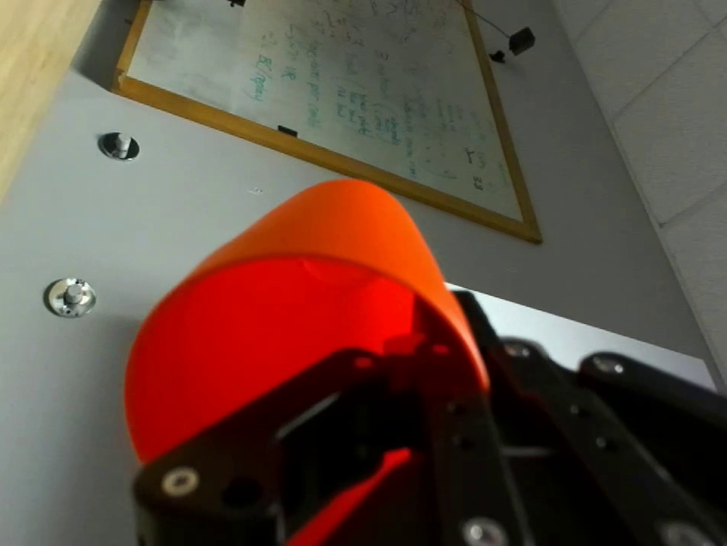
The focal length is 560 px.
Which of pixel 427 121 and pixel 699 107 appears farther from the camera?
pixel 699 107

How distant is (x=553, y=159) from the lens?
1865 millimetres

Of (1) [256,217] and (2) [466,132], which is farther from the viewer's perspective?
(2) [466,132]

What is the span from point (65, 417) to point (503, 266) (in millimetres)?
1061

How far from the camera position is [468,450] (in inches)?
3.46

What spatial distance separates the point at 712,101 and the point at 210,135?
160.8 centimetres

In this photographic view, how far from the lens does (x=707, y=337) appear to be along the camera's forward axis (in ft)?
5.740

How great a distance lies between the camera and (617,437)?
0.307 ft

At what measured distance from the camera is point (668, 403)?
0.112m

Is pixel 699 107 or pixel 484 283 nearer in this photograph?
pixel 484 283

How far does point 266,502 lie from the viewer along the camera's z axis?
8.6 cm

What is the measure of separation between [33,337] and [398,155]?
97.5 centimetres

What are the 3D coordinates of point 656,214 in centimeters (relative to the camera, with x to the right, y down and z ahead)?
(99.2, -19.7, 194.5)

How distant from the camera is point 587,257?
166.6cm

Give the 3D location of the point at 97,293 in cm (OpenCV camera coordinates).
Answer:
(-44.6, 3.5, 90.8)

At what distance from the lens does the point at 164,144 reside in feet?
3.716

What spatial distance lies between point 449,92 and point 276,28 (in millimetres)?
577

